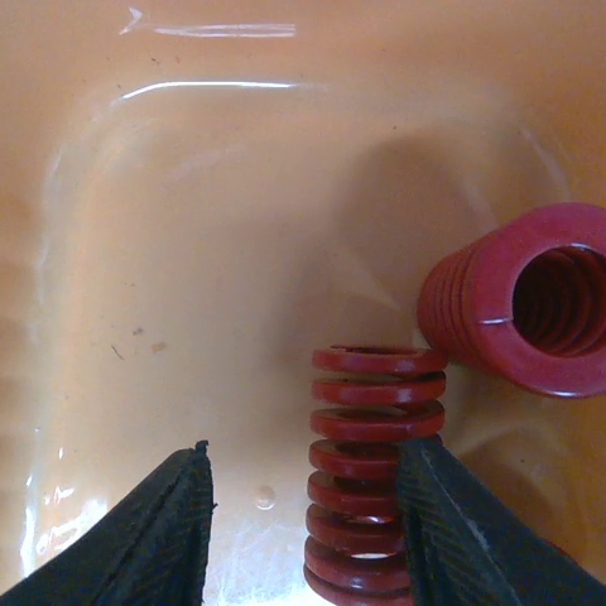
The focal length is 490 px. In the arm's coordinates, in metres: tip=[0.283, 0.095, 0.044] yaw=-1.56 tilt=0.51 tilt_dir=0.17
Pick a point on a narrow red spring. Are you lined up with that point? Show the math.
Narrow red spring: at (373, 442)
Where the gripper would land: (305, 431)
Error right in the picture ~ 0.016 m
Error up in the picture ~ 0.005 m (measured parallel to the ground, though from here the point appears below the landing spot)
Picture right, in the arm's axes = (cos(yaw), sin(yaw)) = (cos(-1.56), sin(-1.56)) = (0.011, -1.000)
Picture up, in the arm's axes = (-sin(yaw), cos(yaw)) = (1.000, 0.011)
Move = error right * picture right + error up * picture up = 0.016 * (0.011, -1.000) + 0.005 * (1.000, 0.011) = (0.005, -0.016) m
New position = tip + move = (0.283, 0.095) + (0.005, -0.016) = (0.288, 0.079) m
Length of the move = sqrt(0.005**2 + (-0.016)**2) = 0.017 m
Lined up (within 0.02 m)? 0.017 < 0.02, so yes
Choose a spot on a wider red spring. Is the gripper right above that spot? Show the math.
Wider red spring: at (557, 297)
Where the gripper would land: (305, 431)
Error right in the picture ~ 0.050 m
Error up in the picture ~ 0.033 m
Picture right, in the arm's axes = (cos(yaw), sin(yaw)) = (cos(-1.56), sin(-1.56)) = (0.011, -1.000)
Picture up, in the arm's axes = (-sin(yaw), cos(yaw)) = (1.000, 0.011)
Move = error right * picture right + error up * picture up = 0.050 * (0.011, -1.000) + 0.033 * (1.000, 0.011) = (0.034, -0.050) m
New position = tip + move = (0.283, 0.095) + (0.034, -0.050) = (0.317, 0.045) m
Length of the move = sqrt(0.034**2 + (-0.050)**2) = 0.060 m
Lined up (within 0.02 m)? 0.060 >= 0.02, so no
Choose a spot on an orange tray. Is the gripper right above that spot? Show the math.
Orange tray: at (140, 190)
Where the gripper would land: (305, 431)
Error right in the picture ~ -0.043 m
Error up in the picture ~ 0.064 m
Picture right, in the arm's axes = (cos(yaw), sin(yaw)) = (cos(-1.56), sin(-1.56)) = (0.011, -1.000)
Picture up, in the arm's axes = (-sin(yaw), cos(yaw)) = (1.000, 0.011)
Move = error right * picture right + error up * picture up = -0.043 * (0.011, -1.000) + 0.064 * (1.000, 0.011) = (0.064, 0.044) m
New position = tip + move = (0.283, 0.095) + (0.064, 0.044) = (0.347, 0.139) m
Length of the move = sqrt(0.064**2 + 0.044**2) = 0.078 m
Lined up (within 0.02 m)? 0.078 >= 0.02, so no
